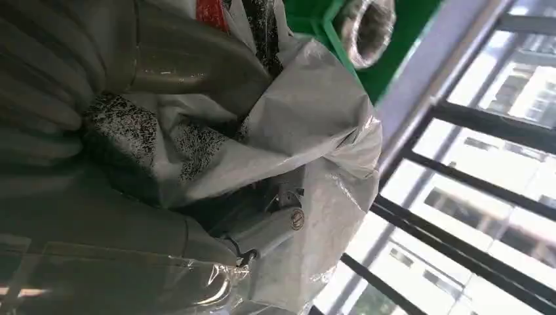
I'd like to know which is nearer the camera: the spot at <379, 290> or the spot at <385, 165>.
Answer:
the spot at <379, 290>
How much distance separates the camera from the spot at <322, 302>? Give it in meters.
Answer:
2.50 m
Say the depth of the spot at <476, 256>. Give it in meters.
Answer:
2.04 m
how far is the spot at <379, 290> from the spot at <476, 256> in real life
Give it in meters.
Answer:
0.77 m
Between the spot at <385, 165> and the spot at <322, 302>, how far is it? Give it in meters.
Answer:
1.39 m
